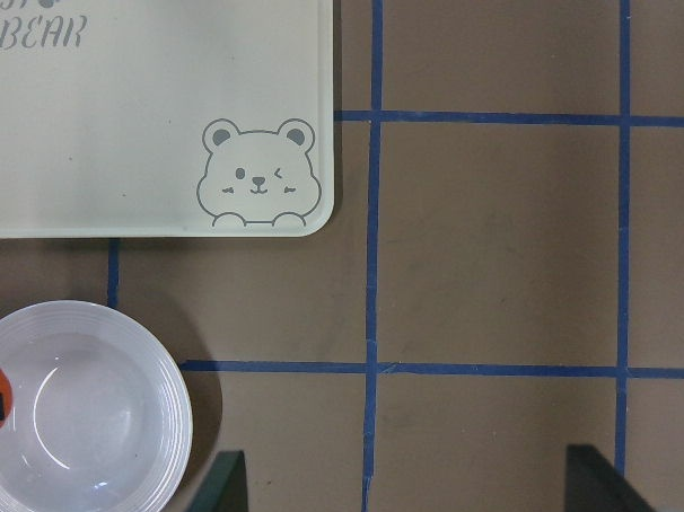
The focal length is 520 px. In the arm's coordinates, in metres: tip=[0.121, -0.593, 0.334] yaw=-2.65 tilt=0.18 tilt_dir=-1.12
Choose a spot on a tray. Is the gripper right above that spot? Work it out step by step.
Tray: pixel (161, 117)
Where the gripper would land: (376, 354)
Offset right in the picture ≈ -0.197 m
Offset up in the picture ≈ 0.229 m
Picture right, in the arm's axes = (cos(yaw), sin(yaw)) = (cos(-2.65), sin(-2.65)) = (-0.882, -0.472)
Picture up, in the arm's axes = (-sin(yaw), cos(yaw)) = (0.472, -0.882)
Move = offset right · picture right + offset up · picture up = -0.197 · (-0.882, -0.472) + 0.229 · (0.472, -0.882) = (0.282, -0.109) m
Goal = tip + move = (0.121, -0.593) + (0.282, -0.109) = (0.403, -0.702) m
Length of the move = √(0.282² + (-0.109)²) = 0.302 m
Lined up (within 0.02 m)? 0.302 ≥ 0.02, so no
